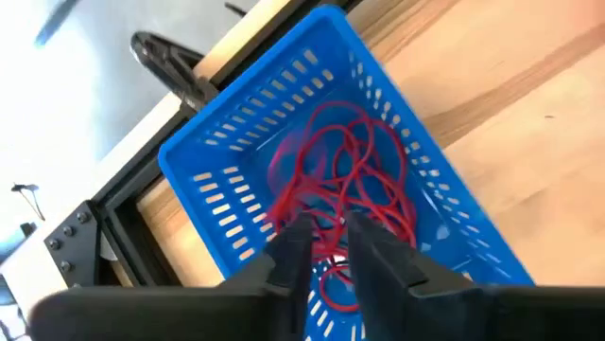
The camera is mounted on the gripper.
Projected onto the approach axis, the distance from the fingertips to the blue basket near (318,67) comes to 67 mm.
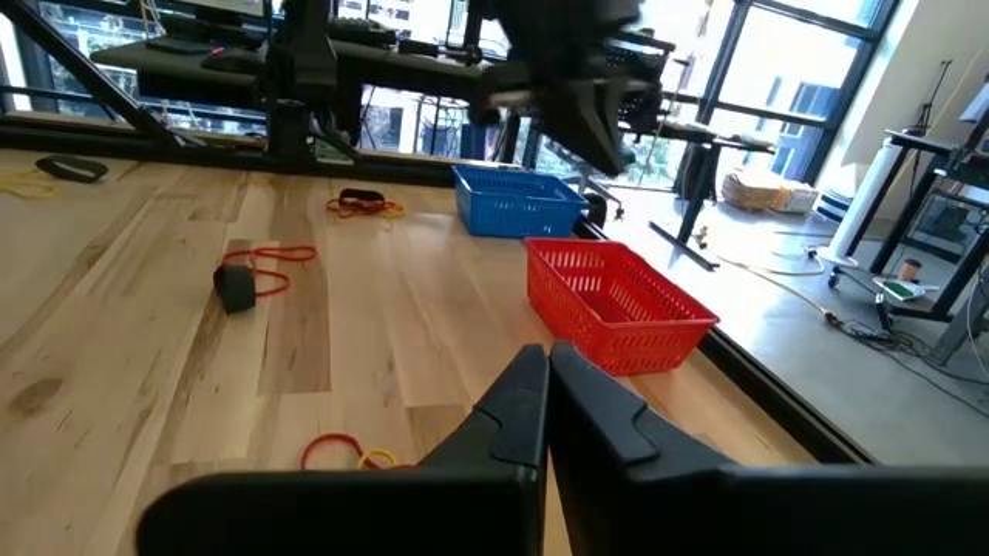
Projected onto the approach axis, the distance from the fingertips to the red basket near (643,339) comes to 234 mm.
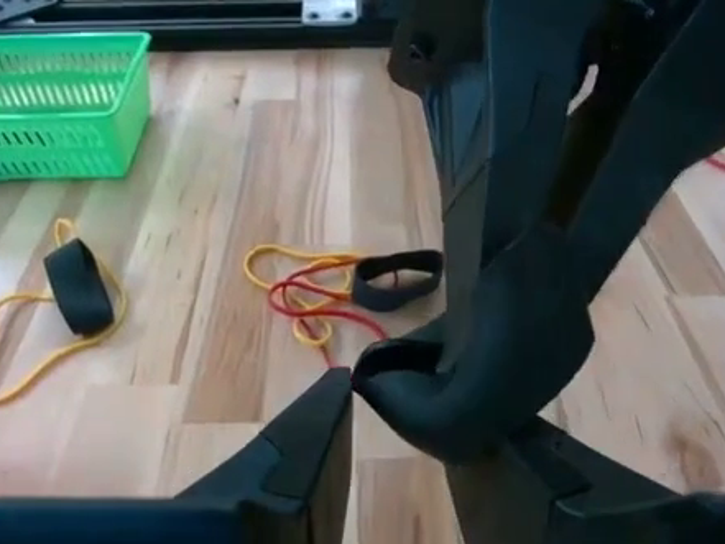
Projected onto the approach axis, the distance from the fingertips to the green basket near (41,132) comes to 253 mm.
